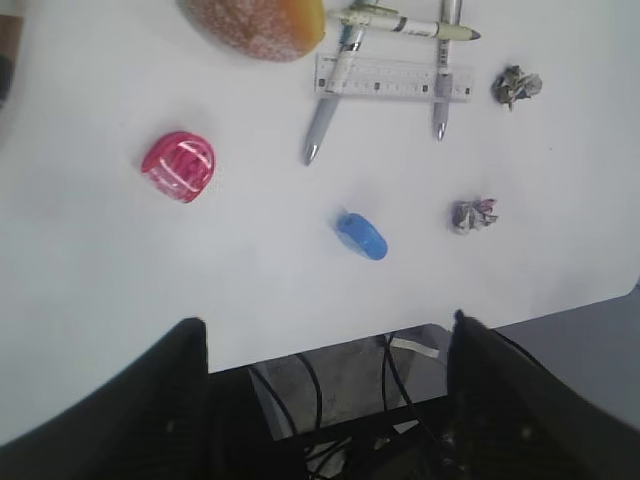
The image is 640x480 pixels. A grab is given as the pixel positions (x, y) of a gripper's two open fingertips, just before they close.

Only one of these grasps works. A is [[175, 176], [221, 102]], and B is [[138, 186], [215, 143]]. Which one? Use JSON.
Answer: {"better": "B", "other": "finger_hits_object"}

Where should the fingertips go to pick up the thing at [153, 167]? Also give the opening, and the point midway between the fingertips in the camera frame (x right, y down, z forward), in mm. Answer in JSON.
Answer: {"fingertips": [[155, 209], [202, 119]], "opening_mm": 63, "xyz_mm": [-89, -37, 307]}

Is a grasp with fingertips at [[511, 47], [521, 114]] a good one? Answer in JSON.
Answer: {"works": true}

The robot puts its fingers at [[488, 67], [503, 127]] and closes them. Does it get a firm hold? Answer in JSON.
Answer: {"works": false, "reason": "slips"}

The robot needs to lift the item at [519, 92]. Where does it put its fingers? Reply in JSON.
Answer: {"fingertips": [[507, 59], [520, 110]]}

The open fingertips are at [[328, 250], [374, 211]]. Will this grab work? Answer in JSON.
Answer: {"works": true}

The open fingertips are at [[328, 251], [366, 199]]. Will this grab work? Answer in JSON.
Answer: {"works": true}

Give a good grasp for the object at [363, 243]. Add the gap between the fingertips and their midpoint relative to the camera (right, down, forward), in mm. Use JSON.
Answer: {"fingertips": [[335, 250], [370, 216]], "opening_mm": 42, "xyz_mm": [26, 8, 395]}

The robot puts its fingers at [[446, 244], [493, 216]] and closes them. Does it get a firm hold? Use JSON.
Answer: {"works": false, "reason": "slips"}

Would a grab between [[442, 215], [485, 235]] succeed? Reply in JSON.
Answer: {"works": true}

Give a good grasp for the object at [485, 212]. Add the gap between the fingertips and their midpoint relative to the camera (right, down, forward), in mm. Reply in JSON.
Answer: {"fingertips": [[438, 218], [498, 207]], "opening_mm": 84, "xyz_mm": [142, -10, 474]}

